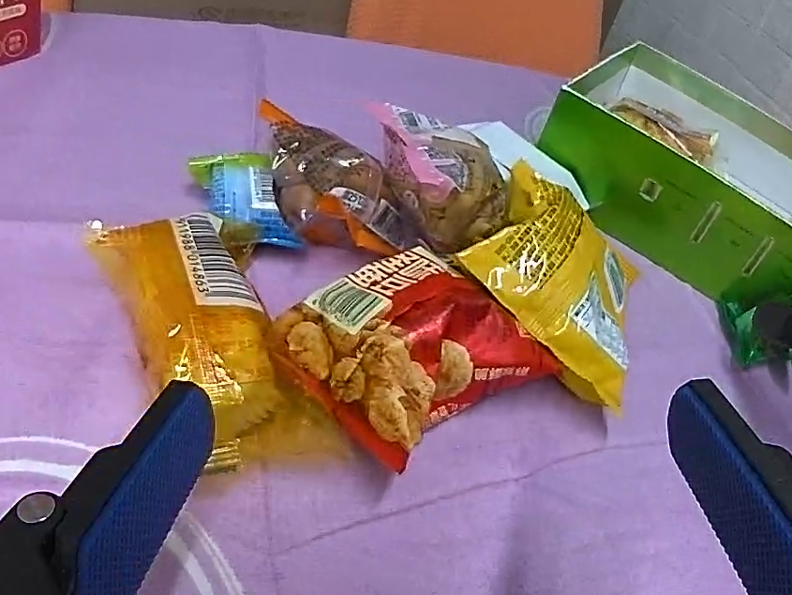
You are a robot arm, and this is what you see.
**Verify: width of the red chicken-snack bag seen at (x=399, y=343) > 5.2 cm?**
Yep.

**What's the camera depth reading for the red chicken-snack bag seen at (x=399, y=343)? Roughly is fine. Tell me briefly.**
The distance between the lens and the red chicken-snack bag seen at (x=399, y=343) is 18 cm.

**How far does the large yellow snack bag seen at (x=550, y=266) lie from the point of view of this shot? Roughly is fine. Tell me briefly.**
The depth of the large yellow snack bag seen at (x=550, y=266) is 22 cm.

